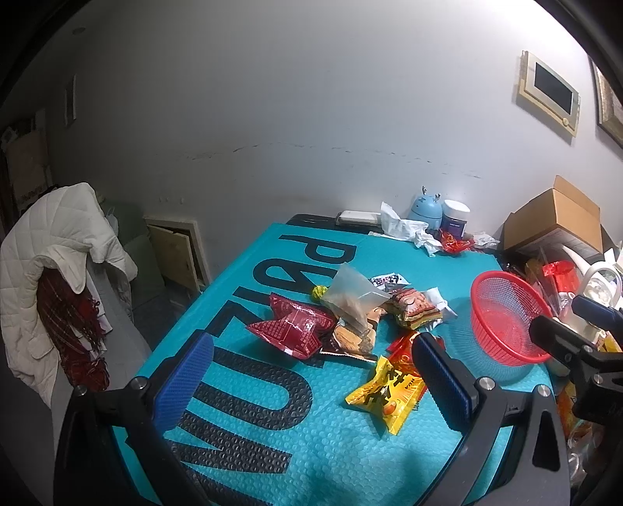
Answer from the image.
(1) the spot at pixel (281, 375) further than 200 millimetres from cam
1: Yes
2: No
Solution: 1
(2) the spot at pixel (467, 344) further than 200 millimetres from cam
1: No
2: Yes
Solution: 2
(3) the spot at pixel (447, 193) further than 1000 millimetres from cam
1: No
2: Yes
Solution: 1
